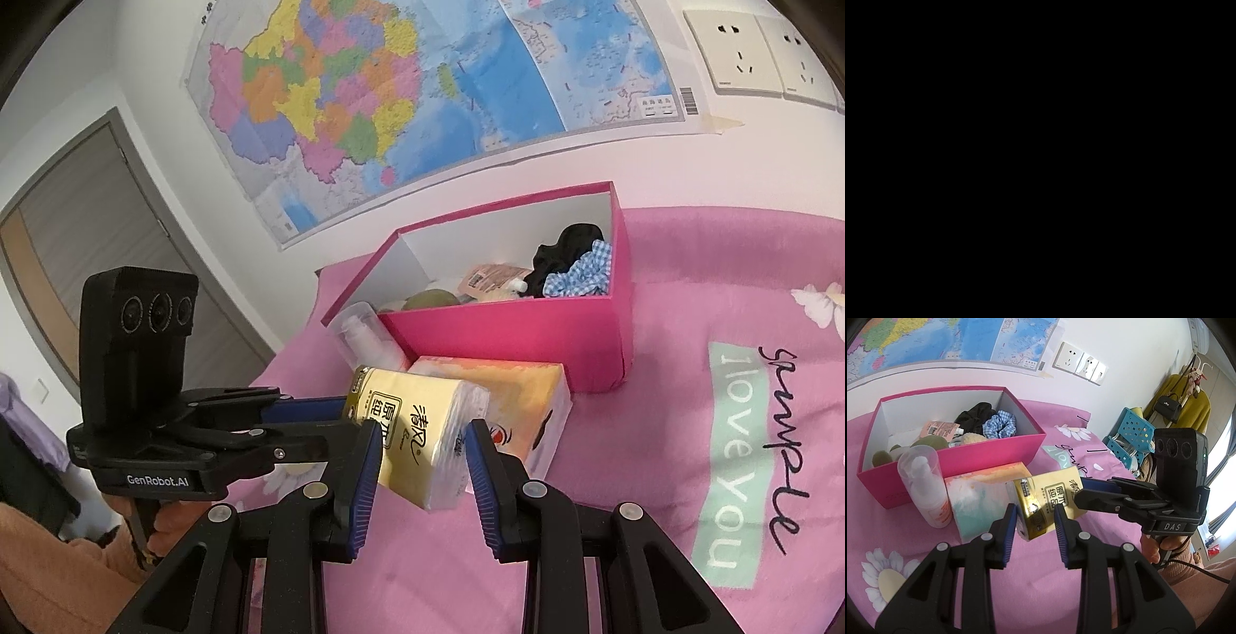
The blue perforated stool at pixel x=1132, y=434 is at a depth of 71.9 centimetres.
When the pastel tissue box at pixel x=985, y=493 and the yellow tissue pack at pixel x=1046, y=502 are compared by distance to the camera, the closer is the yellow tissue pack.
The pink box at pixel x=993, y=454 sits 18.8 centimetres from the camera.
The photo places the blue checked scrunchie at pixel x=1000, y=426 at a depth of 27.8 centimetres.
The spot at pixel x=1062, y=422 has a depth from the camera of 50.7 centimetres.
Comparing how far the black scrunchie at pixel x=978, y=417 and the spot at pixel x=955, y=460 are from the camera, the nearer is the spot at pixel x=955, y=460.
